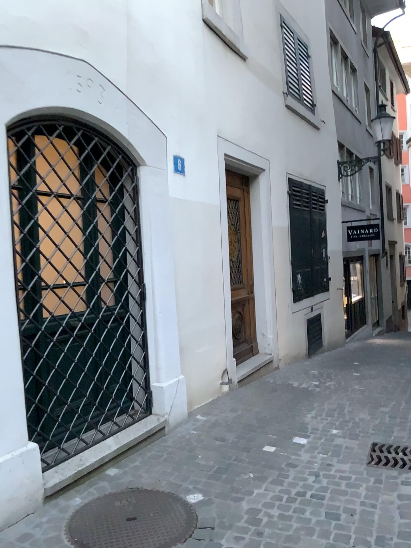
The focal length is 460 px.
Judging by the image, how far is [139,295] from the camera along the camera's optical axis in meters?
3.77

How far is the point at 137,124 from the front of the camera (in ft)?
12.3

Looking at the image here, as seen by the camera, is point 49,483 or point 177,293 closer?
point 49,483

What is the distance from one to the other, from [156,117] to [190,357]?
230 centimetres

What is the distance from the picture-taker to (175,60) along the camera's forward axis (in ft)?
14.0

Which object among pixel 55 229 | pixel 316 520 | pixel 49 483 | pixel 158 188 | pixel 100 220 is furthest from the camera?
pixel 158 188

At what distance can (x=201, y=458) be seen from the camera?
337 cm

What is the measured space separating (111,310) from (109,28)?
2.12m

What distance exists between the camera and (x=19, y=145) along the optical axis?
2.94 m

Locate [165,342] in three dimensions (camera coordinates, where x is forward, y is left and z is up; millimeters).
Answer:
(4078, 354, -663)

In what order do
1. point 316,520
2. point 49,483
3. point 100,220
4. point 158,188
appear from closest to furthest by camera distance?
point 316,520
point 49,483
point 100,220
point 158,188

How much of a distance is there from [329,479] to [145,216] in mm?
2393

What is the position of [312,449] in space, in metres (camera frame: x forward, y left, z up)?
(3.51, -0.83, -1.39)

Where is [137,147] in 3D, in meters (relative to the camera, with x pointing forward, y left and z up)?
(3.73, 0.55, 0.98)

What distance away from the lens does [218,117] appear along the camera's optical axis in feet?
16.4

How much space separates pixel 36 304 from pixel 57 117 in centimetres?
129

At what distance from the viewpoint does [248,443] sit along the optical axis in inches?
143

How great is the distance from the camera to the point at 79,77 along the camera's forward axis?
3160 mm

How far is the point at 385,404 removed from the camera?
453 cm

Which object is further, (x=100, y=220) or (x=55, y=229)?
(x=100, y=220)

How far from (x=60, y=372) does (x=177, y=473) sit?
3.54 feet

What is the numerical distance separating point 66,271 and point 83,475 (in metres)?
1.37

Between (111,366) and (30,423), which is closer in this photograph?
(30,423)
